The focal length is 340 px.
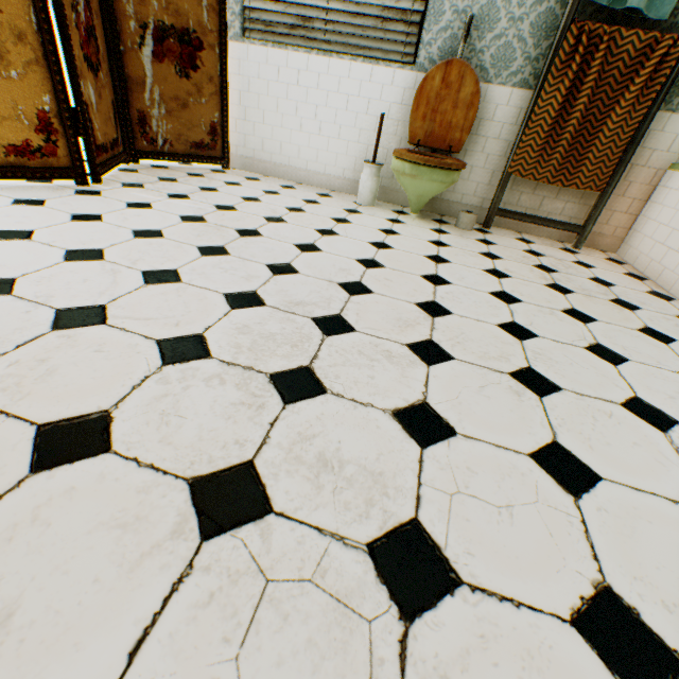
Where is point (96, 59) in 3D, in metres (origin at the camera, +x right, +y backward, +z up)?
(-1.87, -2.61, 2.15)

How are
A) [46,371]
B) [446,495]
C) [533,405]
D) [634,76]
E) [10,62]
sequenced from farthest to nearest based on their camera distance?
[634,76] > [10,62] > [533,405] > [46,371] > [446,495]

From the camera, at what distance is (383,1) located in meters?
2.99

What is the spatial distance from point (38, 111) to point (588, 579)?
3478mm

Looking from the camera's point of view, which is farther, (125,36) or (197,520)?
(125,36)

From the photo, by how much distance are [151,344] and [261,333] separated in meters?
0.37

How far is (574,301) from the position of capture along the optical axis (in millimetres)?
2117

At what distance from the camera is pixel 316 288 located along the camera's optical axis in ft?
5.58

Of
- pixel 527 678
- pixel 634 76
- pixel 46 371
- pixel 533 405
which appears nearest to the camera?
pixel 527 678

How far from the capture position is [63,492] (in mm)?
704

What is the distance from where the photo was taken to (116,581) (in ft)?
1.95

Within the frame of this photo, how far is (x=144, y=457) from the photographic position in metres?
0.80

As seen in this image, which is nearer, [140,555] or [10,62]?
[140,555]

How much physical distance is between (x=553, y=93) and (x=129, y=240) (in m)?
3.39

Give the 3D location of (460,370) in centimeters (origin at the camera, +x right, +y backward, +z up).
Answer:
(46, -130, -12)

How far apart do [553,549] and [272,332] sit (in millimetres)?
1049

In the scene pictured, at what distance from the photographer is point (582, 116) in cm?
283

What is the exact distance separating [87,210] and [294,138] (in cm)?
238

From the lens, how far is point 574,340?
167cm

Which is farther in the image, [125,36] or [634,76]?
[125,36]

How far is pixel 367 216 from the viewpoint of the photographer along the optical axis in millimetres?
3102

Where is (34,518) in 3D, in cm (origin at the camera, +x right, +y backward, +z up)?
(-59, -66, -35)

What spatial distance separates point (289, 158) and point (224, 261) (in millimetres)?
2604
